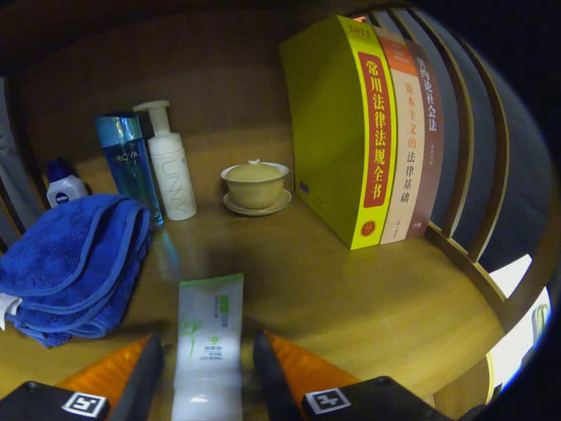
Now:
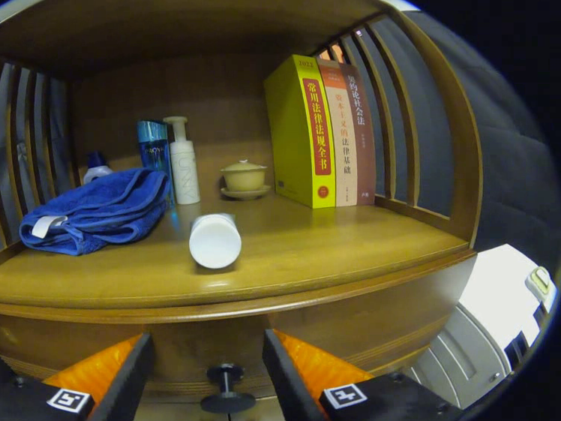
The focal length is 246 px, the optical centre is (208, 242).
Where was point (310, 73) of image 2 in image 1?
[367, 46]
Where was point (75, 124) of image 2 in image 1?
[27, 124]
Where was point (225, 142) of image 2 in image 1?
[226, 129]
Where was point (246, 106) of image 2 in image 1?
[255, 77]
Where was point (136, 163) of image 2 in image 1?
[106, 171]
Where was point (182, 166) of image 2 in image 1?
[168, 173]
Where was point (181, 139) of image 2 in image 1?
[163, 134]
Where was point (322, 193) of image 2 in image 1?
[366, 231]
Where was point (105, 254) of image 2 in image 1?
[78, 348]
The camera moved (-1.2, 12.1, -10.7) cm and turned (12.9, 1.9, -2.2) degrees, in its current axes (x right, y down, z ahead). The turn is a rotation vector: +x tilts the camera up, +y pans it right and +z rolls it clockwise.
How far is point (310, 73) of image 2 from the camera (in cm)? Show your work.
In image 1: (367, 46)
Lens distortion: too large to triangulate
Depth by eye ~ 25.0 cm
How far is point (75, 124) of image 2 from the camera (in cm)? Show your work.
In image 1: (27, 124)
Lens distortion: too large to triangulate
Depth by eye ~ 41.3 cm
